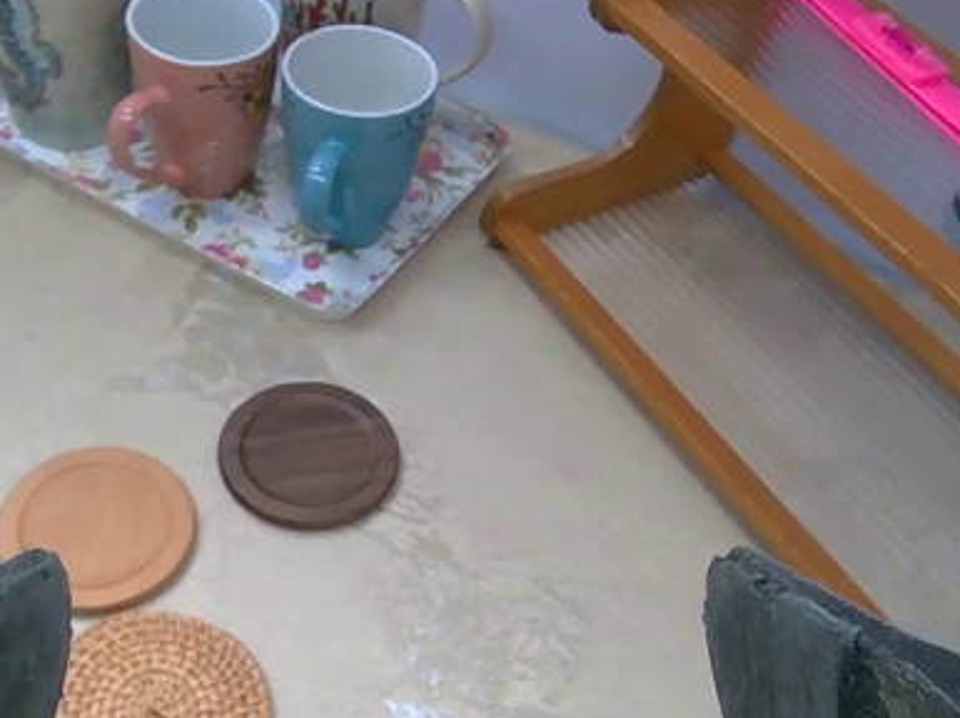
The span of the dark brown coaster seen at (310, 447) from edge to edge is 89mm.
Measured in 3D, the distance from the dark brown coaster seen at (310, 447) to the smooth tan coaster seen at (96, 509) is 108mm.
